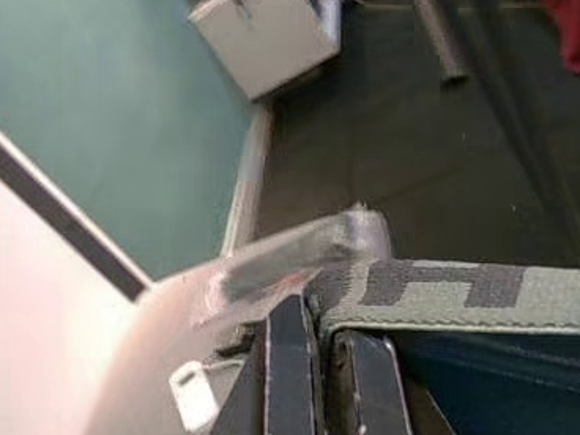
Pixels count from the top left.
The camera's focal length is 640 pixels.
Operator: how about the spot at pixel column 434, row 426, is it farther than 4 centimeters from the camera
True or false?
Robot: True
